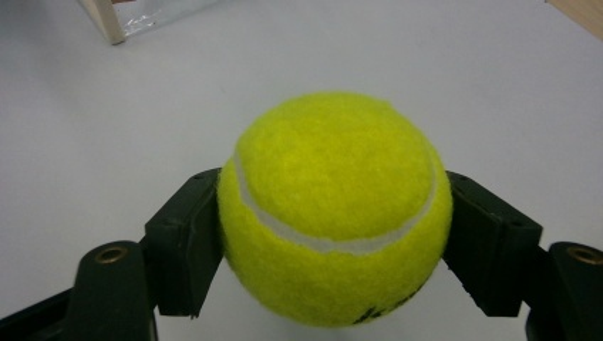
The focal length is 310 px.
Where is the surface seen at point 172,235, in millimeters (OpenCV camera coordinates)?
(-27, 14, 65)

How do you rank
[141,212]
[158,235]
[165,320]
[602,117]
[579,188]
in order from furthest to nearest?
1. [602,117]
2. [579,188]
3. [141,212]
4. [165,320]
5. [158,235]

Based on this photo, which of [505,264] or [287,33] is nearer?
[505,264]

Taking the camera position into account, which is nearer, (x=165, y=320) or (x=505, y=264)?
(x=505, y=264)

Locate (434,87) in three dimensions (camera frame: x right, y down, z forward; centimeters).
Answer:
(10.1, -6.2, 23.2)

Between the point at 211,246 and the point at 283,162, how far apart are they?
2.9 centimetres

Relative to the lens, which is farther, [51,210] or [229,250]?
[51,210]

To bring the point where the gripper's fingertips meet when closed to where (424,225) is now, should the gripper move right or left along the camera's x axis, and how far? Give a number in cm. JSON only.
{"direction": "right", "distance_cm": 1.9}

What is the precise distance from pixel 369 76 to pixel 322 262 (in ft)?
0.640

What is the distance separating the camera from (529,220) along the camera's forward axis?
0.070m

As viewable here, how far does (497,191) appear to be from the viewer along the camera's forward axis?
20.1 centimetres

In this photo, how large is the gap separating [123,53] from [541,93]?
316mm

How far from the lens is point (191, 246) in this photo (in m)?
0.068

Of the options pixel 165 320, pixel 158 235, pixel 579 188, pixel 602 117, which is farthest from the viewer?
pixel 602 117

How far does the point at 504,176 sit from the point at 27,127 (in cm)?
31.1

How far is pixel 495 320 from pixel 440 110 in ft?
0.454

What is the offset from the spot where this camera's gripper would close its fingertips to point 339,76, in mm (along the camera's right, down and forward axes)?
(20, -77, 117)

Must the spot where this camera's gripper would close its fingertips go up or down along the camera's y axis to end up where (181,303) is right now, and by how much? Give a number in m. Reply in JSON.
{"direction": "down", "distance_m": 0.023}

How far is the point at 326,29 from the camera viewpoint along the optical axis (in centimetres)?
24.7

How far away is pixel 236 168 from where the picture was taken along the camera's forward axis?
7.9 centimetres

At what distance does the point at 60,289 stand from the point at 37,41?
178 millimetres

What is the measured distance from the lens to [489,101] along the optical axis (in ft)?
0.756

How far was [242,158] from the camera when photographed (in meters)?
0.079

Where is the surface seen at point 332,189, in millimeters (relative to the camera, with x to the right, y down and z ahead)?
(7, 4, 70)

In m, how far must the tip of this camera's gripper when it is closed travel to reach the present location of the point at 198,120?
0.128

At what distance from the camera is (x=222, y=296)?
165 mm

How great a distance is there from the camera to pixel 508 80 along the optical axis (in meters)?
0.240
